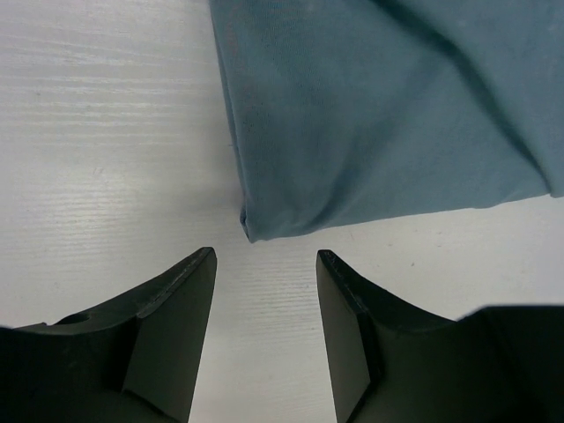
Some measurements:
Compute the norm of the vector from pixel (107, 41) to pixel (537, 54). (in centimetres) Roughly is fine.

About 20 centimetres apart.

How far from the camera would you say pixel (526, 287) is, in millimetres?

Maybe 253 millimetres.

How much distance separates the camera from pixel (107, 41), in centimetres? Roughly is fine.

That's 13 centimetres.

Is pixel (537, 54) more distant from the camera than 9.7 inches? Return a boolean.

false

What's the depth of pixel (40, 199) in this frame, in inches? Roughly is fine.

Its depth is about 6 inches.

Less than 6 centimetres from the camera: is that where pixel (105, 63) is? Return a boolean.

false

